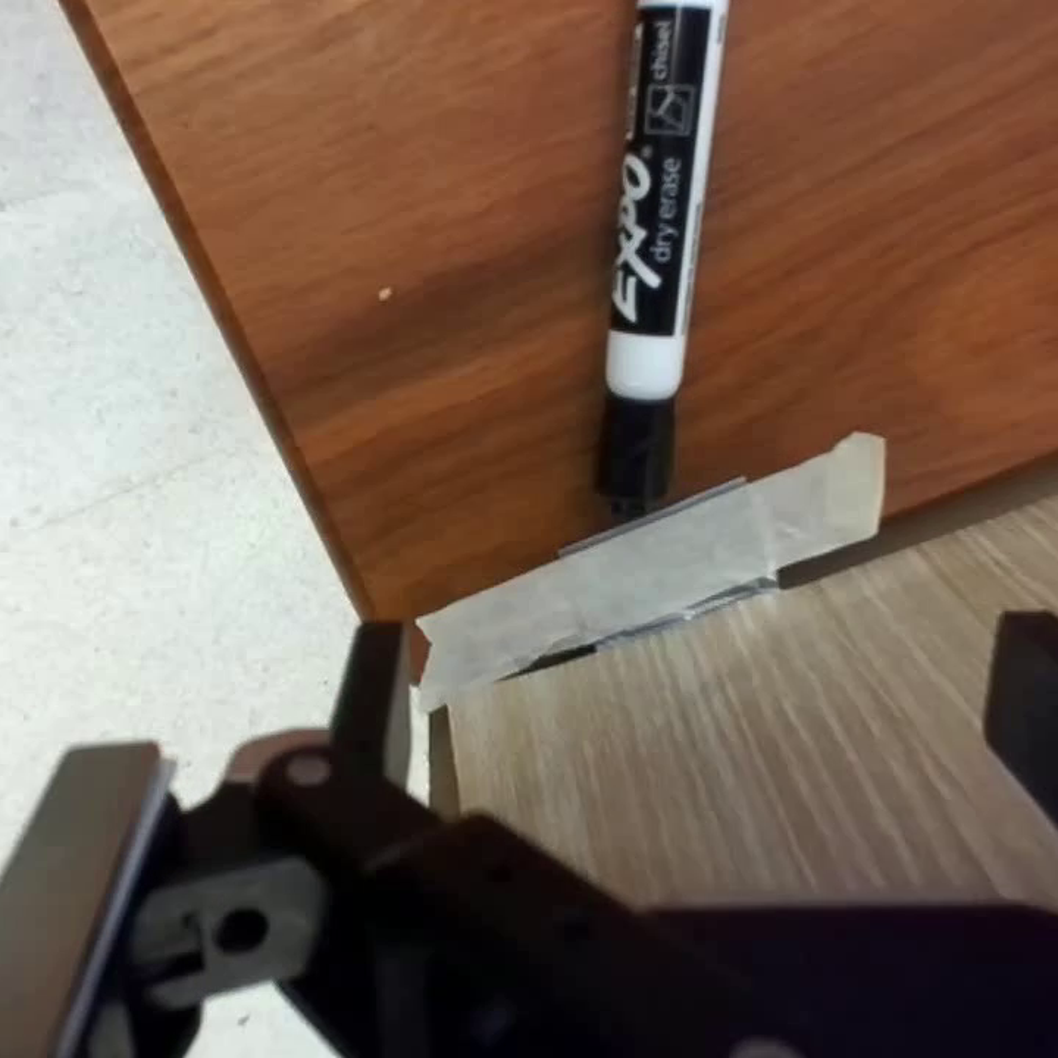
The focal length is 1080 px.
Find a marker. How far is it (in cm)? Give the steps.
Position in the image: (657, 181)
Opposite edges: (618, 252), (695, 261)
Size in pixels = sqrt((695 - 618)**2 + (261 - 252)**2) = 78 px
True size ~ 1.6 cm
Distance = focal length * true size / size in pixels = 1080 * 1.6 / 78 = 22.2 cm
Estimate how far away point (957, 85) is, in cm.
23.2
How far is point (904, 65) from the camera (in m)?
0.231
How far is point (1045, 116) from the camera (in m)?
0.234
